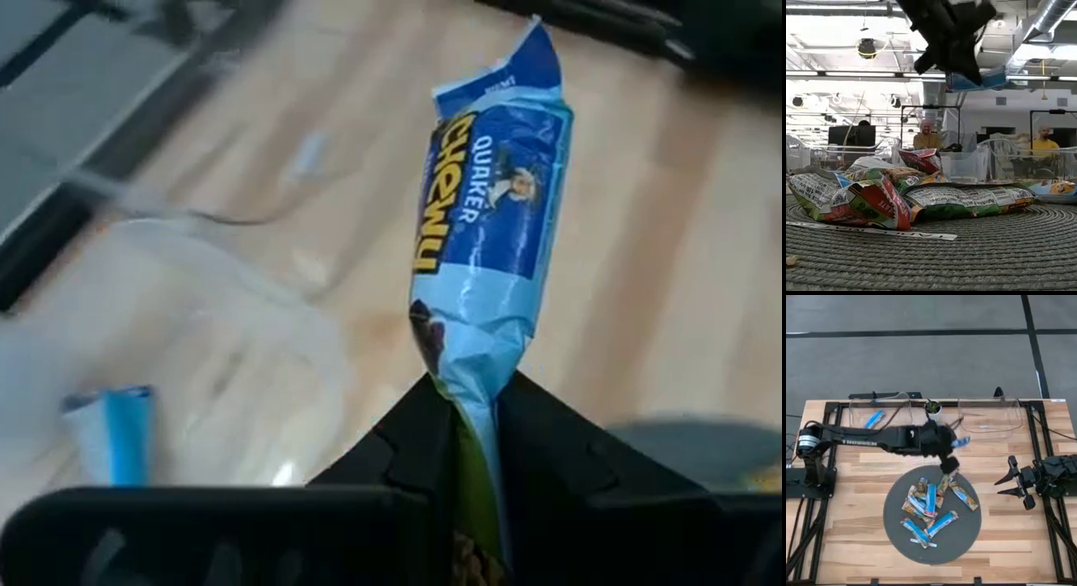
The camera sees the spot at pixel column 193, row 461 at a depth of 11.2 inches.
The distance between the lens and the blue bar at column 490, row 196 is 3.7 inches.
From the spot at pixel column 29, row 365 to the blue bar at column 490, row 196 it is 10.3 inches.
